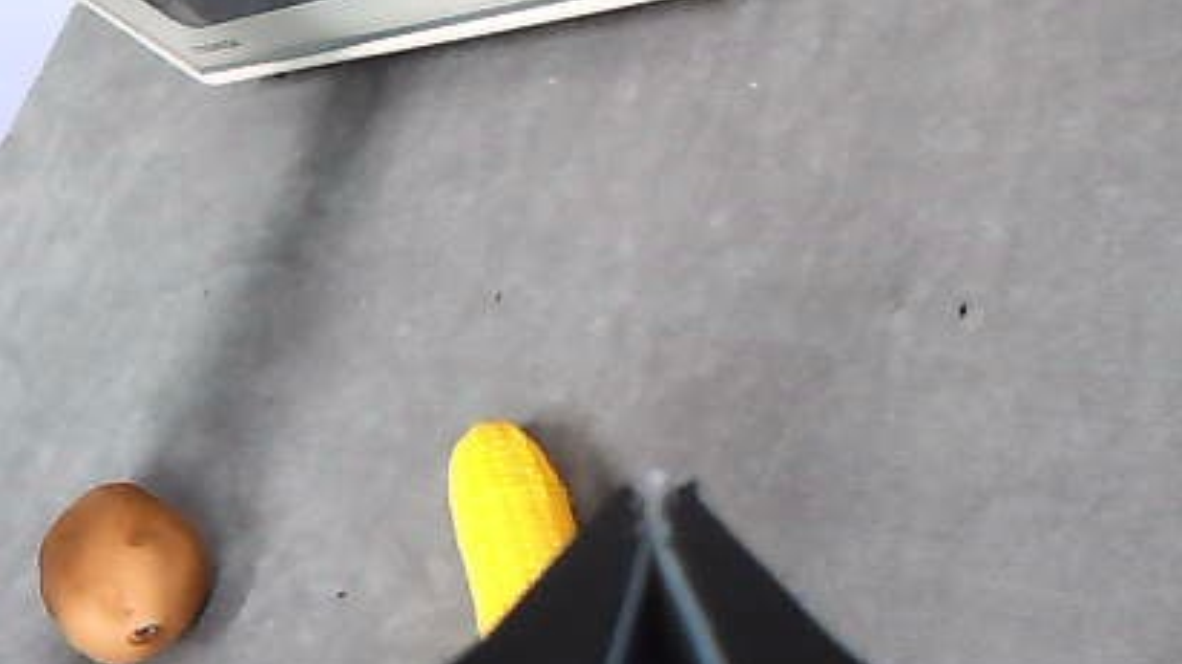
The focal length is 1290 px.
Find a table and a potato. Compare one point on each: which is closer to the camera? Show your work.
Table: pixel (1016, 153), depth ≈ 44.2 cm
Potato: pixel (125, 573), depth ≈ 53.6 cm
Depths: 44.2 < 53.6
Answer: table
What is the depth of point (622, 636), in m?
0.099
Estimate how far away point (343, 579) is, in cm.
52.9
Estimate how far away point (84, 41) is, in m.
0.933
